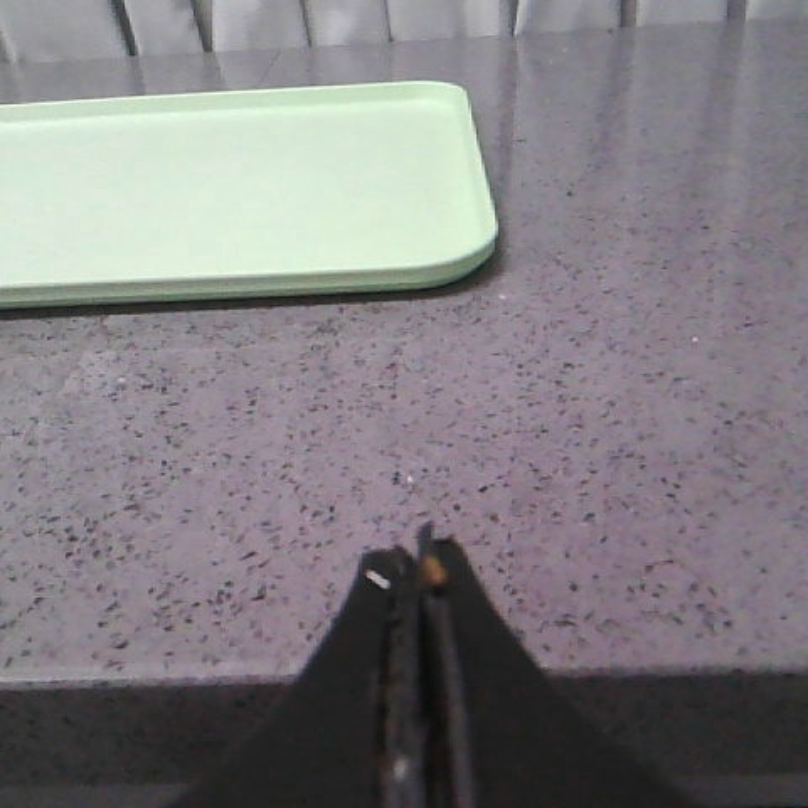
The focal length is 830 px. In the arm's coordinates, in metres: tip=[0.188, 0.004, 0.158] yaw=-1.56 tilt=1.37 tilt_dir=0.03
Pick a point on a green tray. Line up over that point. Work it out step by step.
Green tray: at (150, 192)
Going straight down, the gripper lands: below the picture
Gap right in the picture ~ -0.130 m
Gap up in the picture ~ 0.314 m
Picture right, in the arm's axes = (cos(yaw), sin(yaw)) = (cos(-1.56), sin(-1.56)) = (0.011, -1.000)
Picture up, in the arm's axes = (-sin(yaw), cos(yaw)) = (1.000, 0.011)
Move = gap right * picture right + gap up * picture up = -0.130 * (0.011, -1.000) + 0.314 * (1.000, 0.011) = (0.313, 0.133) m
New position = tip + move = (0.188, 0.004) + (0.313, 0.133) = (0.501, 0.137) m
Distance to move = sqrt(0.313**2 + 0.133**2) = 0.340 m
Lined up before the move (within 0.02 m)? 0.340 >= 0.02, so no
